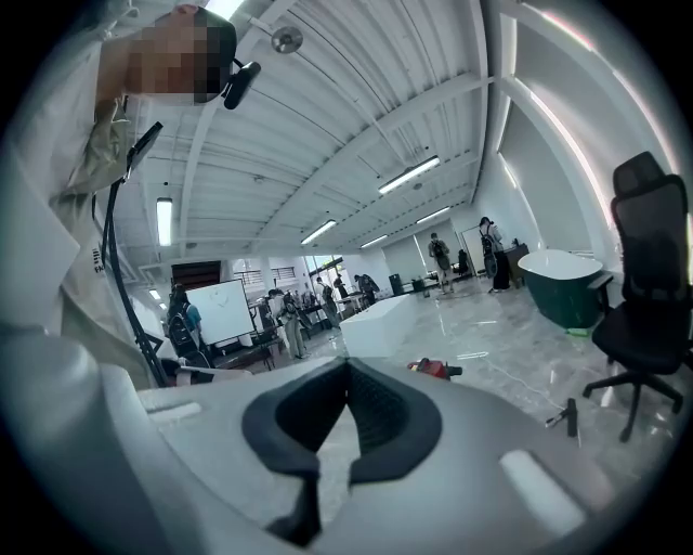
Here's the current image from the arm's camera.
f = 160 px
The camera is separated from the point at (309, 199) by 10.0 ft.
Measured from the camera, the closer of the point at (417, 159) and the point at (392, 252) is the point at (417, 159).
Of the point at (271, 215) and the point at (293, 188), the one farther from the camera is the point at (271, 215).
